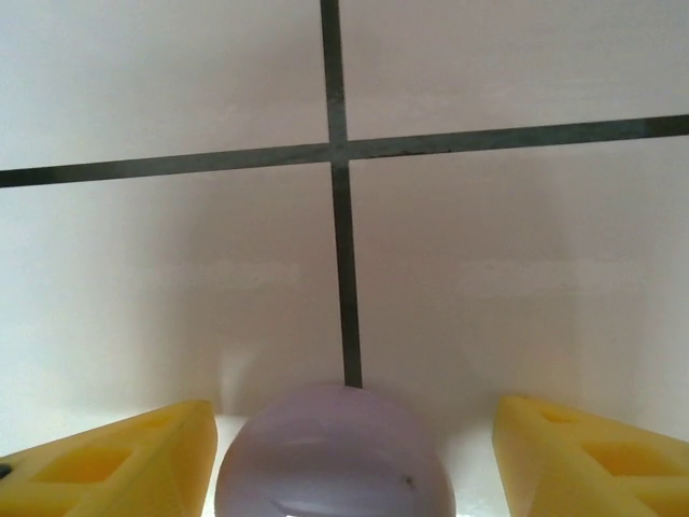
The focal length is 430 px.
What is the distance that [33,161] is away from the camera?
0.098m

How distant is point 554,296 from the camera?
89 millimetres

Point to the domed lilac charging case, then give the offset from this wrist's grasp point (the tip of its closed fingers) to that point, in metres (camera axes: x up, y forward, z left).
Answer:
[334,458], offset (-0.002, -0.014, 0.004)

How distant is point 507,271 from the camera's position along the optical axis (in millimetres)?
90

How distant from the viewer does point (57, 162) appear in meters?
0.097

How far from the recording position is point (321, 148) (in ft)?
0.297

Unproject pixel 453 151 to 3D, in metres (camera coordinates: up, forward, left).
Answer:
(0.023, 0.088, -0.023)

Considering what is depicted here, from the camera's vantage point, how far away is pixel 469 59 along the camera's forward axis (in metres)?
0.085

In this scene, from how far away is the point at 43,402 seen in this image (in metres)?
0.106

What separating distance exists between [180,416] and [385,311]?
0.152 feet

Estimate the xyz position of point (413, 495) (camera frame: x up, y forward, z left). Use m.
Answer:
(-0.044, 0.079, -0.013)

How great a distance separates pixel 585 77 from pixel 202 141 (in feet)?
0.263

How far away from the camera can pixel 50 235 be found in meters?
0.100

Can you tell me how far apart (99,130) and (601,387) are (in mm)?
124

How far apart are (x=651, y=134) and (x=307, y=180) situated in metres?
0.070
